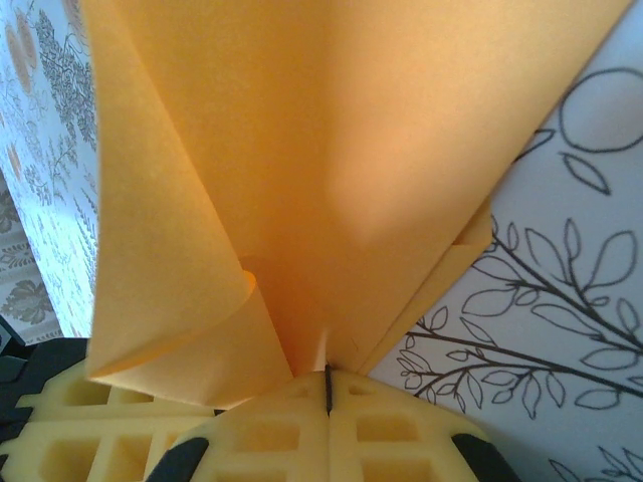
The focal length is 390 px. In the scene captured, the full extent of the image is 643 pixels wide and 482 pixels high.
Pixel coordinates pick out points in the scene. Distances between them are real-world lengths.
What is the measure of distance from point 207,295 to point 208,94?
34 mm

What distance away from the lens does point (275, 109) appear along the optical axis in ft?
0.209

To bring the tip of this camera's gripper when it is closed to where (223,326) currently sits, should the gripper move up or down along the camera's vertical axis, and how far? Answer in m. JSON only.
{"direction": "up", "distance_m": 0.019}

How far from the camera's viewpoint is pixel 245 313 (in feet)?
0.246

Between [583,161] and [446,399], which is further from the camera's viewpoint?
[446,399]

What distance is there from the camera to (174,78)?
0.199 ft

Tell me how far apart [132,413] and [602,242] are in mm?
101

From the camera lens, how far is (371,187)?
0.061m

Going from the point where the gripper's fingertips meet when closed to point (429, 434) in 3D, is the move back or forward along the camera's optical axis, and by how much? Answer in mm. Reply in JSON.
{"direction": "back", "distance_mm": 29}

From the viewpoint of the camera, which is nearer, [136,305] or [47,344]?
[136,305]

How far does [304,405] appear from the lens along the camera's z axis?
2.90 inches

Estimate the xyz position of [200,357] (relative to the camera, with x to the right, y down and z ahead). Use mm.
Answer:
(-24, 22, 74)

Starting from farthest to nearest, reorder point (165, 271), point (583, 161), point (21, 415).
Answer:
point (21, 415) > point (165, 271) > point (583, 161)

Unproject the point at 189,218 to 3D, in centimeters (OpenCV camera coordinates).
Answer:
(-2.2, -0.4, 6.5)

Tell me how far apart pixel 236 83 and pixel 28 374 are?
9.1 cm

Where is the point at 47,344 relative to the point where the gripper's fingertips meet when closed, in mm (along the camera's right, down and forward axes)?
(-77, -7, 12)

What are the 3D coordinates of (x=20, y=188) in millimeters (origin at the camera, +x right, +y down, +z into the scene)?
(-334, -58, 427)

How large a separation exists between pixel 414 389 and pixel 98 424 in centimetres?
7.2

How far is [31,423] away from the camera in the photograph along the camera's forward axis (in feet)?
0.288

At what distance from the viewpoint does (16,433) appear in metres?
0.086

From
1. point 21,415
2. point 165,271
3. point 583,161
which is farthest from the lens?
point 21,415

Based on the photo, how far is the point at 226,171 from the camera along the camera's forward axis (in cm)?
7.0

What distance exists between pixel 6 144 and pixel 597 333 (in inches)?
20.40

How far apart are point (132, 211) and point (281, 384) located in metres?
0.051

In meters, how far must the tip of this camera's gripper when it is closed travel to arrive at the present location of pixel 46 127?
0.254

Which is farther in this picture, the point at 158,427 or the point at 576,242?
the point at 158,427

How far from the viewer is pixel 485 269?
2.27 inches
